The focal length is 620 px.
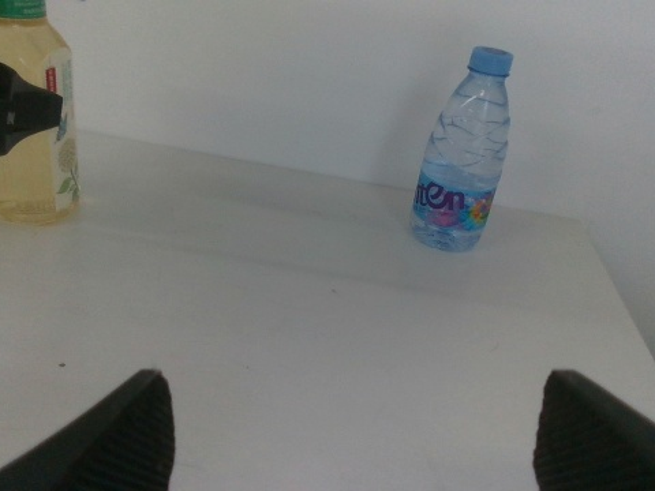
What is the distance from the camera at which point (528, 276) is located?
527mm

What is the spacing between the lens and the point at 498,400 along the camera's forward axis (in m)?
0.378

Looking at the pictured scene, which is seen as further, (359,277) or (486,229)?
(486,229)

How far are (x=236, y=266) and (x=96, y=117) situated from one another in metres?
0.296

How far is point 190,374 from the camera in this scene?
1.187 ft

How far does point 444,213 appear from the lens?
521mm

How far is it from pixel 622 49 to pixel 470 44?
13.6 cm

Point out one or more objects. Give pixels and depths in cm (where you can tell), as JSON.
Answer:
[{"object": "yellow bottle", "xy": [17, 184], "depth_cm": 46.4}, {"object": "water bottle", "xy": [461, 156]}]

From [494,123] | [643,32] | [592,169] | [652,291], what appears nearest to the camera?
[494,123]

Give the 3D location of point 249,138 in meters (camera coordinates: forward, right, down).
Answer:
(0.648, -0.082, -0.112)

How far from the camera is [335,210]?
23.11 inches

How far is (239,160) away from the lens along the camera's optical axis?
25.86 inches

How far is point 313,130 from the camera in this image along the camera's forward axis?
635 millimetres

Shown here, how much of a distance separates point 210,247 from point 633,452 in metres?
0.430

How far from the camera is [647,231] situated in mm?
639

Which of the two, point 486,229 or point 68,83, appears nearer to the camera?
point 68,83

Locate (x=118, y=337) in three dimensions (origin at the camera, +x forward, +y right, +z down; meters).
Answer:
(0.380, -0.129, 0.057)

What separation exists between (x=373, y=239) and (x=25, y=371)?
299mm
